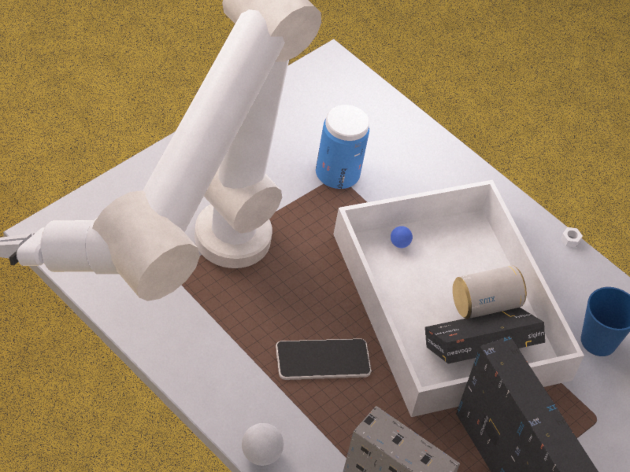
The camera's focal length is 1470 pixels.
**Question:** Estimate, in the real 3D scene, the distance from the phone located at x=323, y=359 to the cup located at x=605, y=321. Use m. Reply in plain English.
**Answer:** Best guess: 0.51 m.

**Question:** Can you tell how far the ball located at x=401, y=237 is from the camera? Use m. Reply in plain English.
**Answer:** I'd say 2.62 m.

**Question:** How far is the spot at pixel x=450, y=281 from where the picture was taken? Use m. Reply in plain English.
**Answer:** Roughly 2.62 m from the viewpoint.

